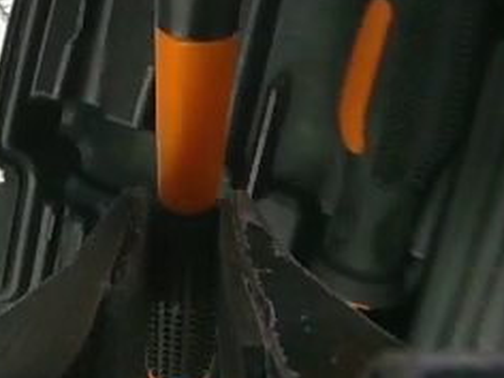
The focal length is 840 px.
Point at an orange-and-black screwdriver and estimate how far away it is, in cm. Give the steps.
Location: (411, 80)
Edges: (340, 100), (465, 131)
Size in the image = sqrt((465 - 340)^2 + (131 - 100)^2) = 129 px
Real size ≈ 3.0 cm
Depth = focal length * real size / size in the image = 840 * 3.0 / 129 = 19.5 cm
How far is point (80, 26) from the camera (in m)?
0.252
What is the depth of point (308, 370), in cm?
7.2
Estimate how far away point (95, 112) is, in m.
0.264
